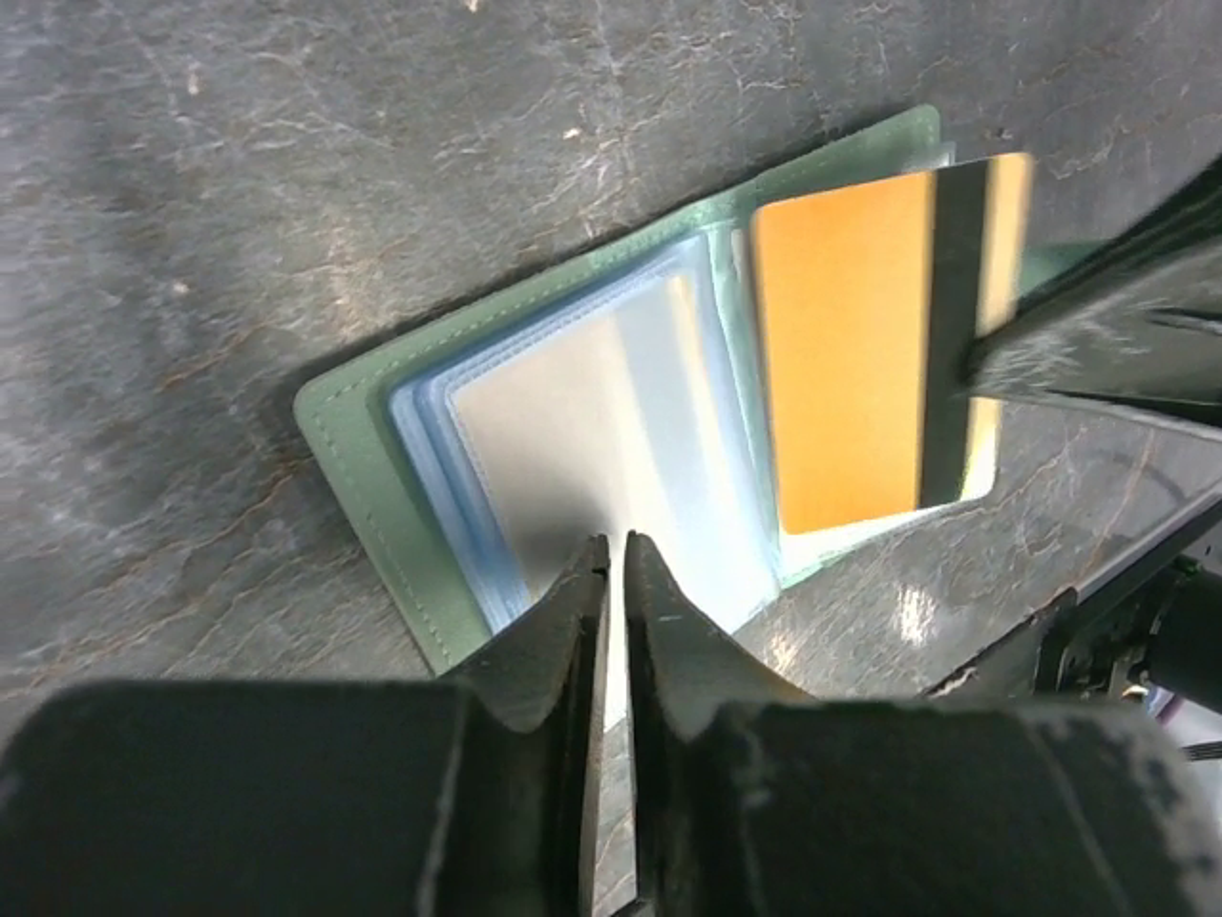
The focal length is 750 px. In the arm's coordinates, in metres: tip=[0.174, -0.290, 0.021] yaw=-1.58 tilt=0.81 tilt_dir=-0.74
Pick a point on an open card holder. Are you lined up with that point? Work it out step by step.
Open card holder: at (575, 423)
Where the gripper would land if lowered vertically: (574, 536)
Gap right in the picture: about -0.004 m
Gap up in the picture: about 0.028 m
Picture right, in the arm's axes = (cos(yaw), sin(yaw)) = (cos(-1.58), sin(-1.58)) = (-0.009, -1.000)
Picture up, in the arm's axes = (-sin(yaw), cos(yaw)) = (1.000, -0.009)
Move = gap right * picture right + gap up * picture up = -0.004 * (-0.009, -1.000) + 0.028 * (1.000, -0.009) = (0.028, 0.004) m
New position = tip + move = (0.174, -0.290) + (0.028, 0.004) = (0.202, -0.286) m
Length of the move = sqrt(0.028^2 + 0.004^2) = 0.028 m
Lined up (within 0.02 m)? 0.028 >= 0.02, so no
